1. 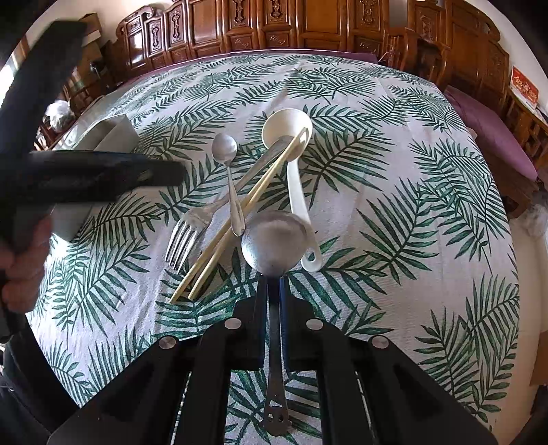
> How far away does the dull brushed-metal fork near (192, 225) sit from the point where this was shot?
0.168 m
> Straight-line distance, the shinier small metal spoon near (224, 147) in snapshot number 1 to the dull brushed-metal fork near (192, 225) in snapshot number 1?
0.102 m
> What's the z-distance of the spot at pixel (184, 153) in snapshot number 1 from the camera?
0.231 m
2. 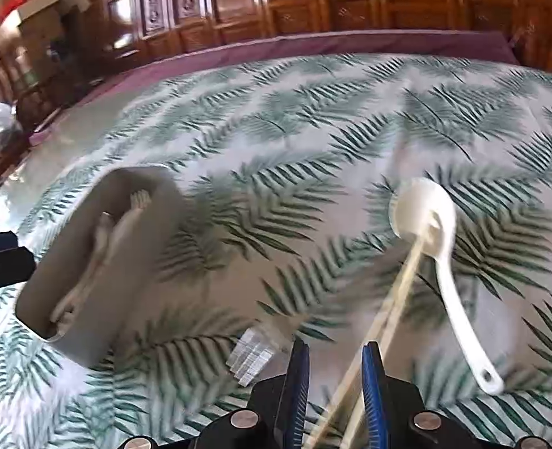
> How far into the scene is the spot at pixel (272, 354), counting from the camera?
0.233 m
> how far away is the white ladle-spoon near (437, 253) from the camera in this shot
0.238 m
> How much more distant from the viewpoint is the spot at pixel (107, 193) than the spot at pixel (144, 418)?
0.168 m
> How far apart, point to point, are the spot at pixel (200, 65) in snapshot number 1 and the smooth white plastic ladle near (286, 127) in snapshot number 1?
0.512 m
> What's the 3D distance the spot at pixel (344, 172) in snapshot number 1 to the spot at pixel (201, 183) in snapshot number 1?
0.142 m
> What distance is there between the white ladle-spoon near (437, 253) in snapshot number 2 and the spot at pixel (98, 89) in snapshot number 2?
1.822 m
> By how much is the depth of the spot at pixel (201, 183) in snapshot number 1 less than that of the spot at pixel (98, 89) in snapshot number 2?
1.340 m
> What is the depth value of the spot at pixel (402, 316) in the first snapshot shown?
0.123 m
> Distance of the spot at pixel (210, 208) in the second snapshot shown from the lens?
0.366 m
